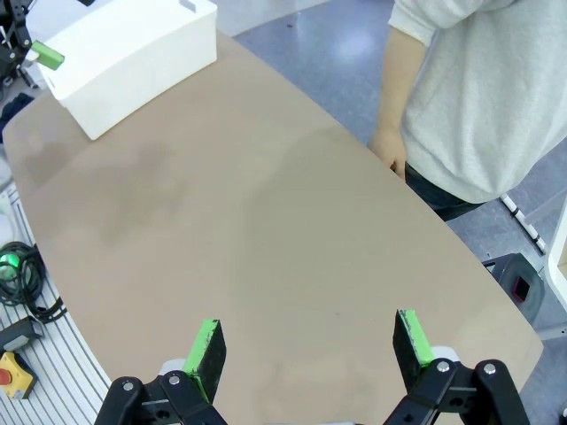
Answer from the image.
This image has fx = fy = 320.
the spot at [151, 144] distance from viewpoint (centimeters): 56.2
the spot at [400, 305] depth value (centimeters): 47.3
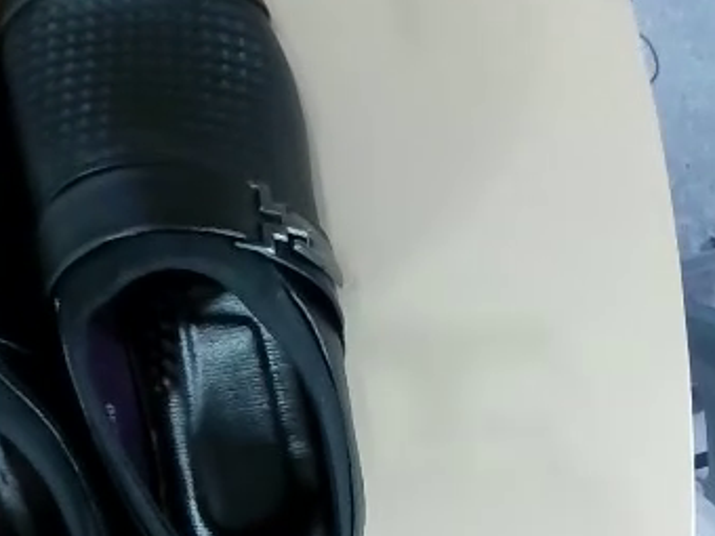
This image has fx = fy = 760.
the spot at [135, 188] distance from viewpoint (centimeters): 18.2
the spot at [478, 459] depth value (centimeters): 29.1
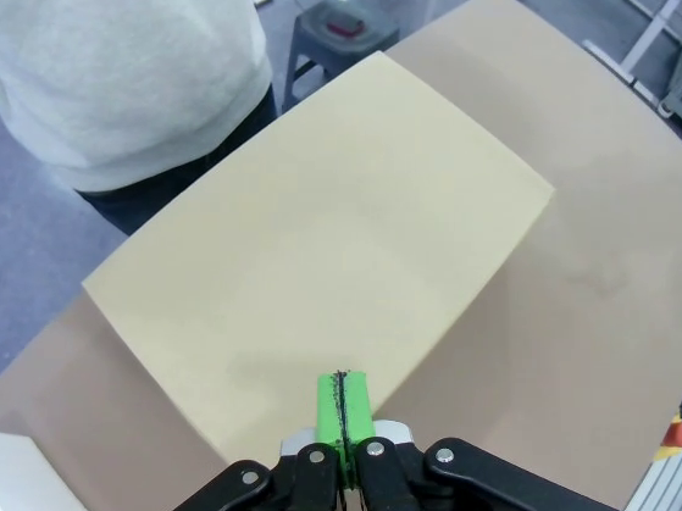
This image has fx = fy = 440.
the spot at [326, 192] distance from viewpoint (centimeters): 33.7
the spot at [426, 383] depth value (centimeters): 41.1
